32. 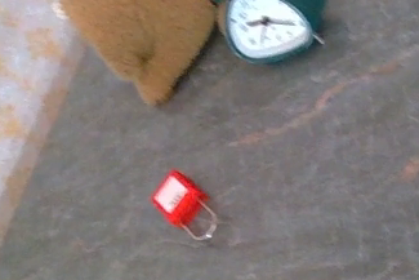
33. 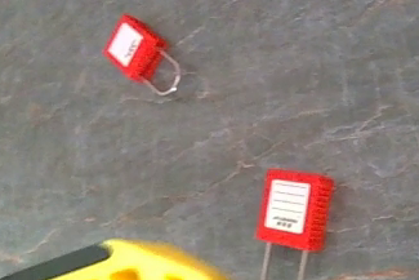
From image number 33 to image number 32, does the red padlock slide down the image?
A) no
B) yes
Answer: B)
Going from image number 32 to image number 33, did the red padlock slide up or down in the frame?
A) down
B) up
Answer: B)
